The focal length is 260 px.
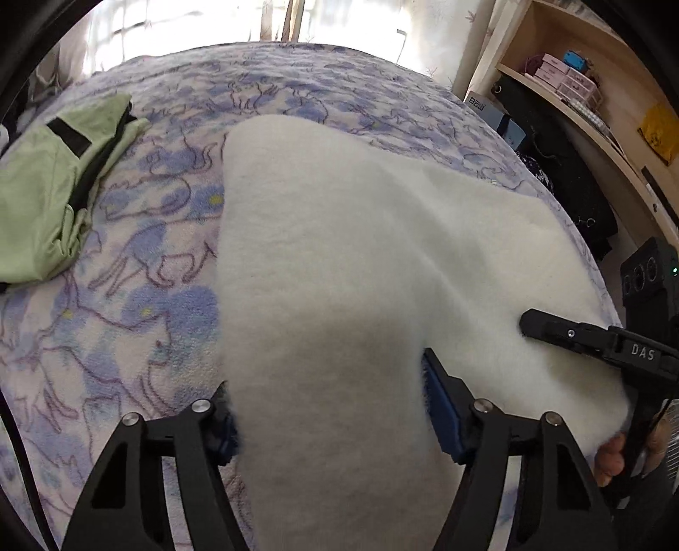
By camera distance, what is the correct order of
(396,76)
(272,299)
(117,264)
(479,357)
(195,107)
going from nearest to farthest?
1. (272,299)
2. (479,357)
3. (117,264)
4. (195,107)
5. (396,76)

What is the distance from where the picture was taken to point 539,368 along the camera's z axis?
0.429ft

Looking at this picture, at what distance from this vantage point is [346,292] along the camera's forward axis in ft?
0.337

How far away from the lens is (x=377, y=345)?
0.098 metres

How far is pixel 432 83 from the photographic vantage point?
2.102 ft

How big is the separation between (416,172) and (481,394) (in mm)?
188

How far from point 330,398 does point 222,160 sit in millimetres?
262

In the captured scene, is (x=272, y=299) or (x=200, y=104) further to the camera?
(x=200, y=104)

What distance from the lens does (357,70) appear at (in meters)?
0.507

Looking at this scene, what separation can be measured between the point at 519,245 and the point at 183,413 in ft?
0.825

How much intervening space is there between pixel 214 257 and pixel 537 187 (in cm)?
58.6

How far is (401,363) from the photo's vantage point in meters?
0.100

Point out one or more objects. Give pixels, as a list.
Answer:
- folded green garment [47, 204]
- folded white fluffy garment [361, 254]

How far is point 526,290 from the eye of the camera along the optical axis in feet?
0.534

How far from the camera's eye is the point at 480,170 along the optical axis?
37.6 centimetres

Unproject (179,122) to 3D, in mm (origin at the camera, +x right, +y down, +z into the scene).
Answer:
(-221, -231, 260)

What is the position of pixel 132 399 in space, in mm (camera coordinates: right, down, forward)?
(-133, 73, 118)

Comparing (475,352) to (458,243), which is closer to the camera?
(475,352)
